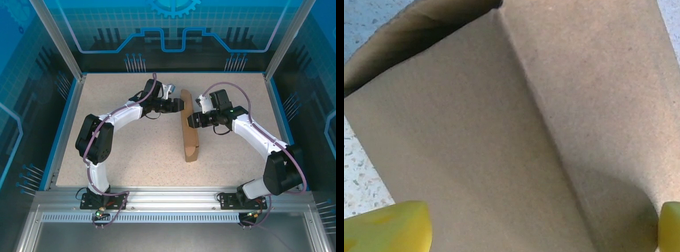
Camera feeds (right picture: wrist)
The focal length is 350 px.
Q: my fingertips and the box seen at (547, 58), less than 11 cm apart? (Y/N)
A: Y
